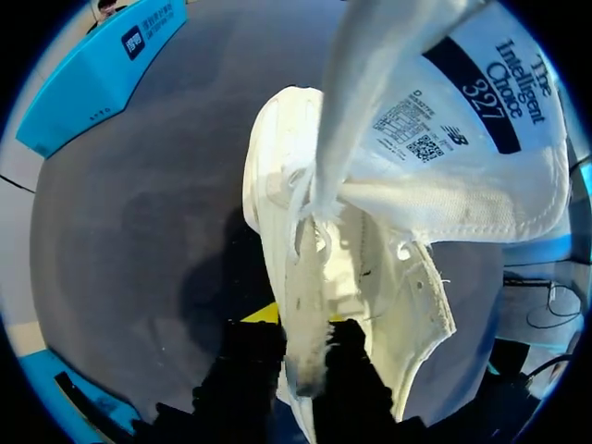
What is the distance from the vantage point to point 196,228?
0.507ft

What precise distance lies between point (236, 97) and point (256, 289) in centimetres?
20.3

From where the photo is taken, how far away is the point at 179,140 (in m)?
0.164

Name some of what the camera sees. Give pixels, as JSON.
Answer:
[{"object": "labelled tongue", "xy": [462, 139]}]

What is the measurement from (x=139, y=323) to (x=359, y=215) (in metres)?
0.230

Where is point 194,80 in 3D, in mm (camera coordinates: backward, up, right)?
(-178, 192, -130)

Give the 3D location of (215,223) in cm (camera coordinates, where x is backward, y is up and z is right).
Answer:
(-15.7, 0.3, -6.7)

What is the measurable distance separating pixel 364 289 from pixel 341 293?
0.73 inches

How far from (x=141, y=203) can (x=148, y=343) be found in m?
0.141

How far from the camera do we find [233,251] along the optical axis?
15.6cm

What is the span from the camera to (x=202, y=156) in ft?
0.540

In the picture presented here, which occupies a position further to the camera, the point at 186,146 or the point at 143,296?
the point at 186,146

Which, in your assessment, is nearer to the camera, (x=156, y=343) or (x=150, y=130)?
(x=156, y=343)

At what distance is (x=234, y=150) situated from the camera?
0.170 m

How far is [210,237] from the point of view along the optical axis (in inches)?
6.10

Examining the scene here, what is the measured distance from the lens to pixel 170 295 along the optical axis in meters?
0.141

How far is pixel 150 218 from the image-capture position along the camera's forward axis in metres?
0.149
